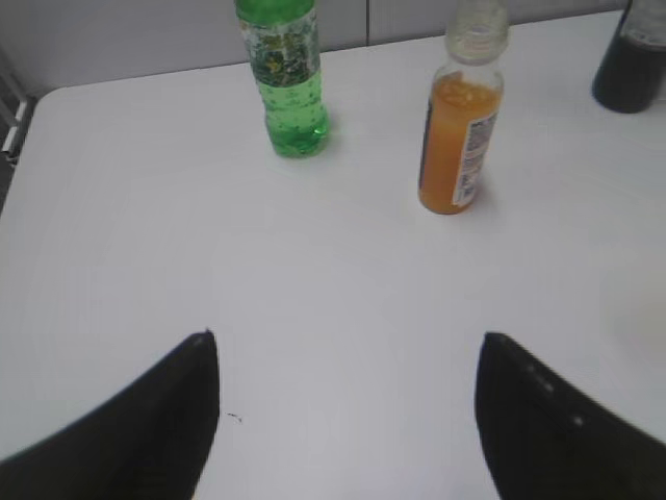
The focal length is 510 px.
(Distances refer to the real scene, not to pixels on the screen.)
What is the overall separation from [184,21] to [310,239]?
280 mm

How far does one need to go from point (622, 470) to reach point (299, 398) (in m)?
0.326

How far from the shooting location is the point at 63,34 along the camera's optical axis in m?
0.532

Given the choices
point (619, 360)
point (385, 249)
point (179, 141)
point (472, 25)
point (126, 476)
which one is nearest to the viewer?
point (126, 476)

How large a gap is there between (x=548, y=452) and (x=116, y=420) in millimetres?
69

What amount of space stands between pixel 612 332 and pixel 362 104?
316 mm

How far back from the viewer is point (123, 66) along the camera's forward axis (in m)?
0.571

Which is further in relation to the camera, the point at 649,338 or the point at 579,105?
the point at 579,105

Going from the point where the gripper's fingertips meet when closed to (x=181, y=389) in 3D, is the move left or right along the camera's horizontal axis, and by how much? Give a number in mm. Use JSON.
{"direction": "left", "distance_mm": 31}

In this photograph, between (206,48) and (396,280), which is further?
(206,48)

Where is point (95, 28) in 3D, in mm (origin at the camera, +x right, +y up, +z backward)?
(-249, 212, -532)

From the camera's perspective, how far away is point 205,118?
534 mm

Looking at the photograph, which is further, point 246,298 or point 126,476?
point 246,298

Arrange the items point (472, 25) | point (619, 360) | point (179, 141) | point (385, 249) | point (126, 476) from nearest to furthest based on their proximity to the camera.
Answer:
point (126, 476) → point (472, 25) → point (619, 360) → point (385, 249) → point (179, 141)

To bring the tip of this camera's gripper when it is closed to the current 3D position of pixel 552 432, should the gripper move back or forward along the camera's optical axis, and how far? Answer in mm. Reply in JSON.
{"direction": "back", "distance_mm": 38}

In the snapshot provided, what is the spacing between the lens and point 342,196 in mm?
472

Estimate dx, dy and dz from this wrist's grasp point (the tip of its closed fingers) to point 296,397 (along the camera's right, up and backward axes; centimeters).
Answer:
(-3.2, -8.7, -25.5)

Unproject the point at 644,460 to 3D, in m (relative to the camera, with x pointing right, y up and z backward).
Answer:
(0.042, -0.031, -0.070)

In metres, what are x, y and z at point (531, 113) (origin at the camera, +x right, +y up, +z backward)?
(0.195, 0.122, -0.516)

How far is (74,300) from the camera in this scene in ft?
1.400

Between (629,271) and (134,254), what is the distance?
413 millimetres

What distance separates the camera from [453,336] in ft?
1.290

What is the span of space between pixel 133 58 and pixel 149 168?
5.91 inches

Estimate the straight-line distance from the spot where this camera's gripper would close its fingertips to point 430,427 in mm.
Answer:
267

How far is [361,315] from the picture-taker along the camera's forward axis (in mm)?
407

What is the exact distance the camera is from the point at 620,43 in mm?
479

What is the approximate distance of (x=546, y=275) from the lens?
41.6 centimetres
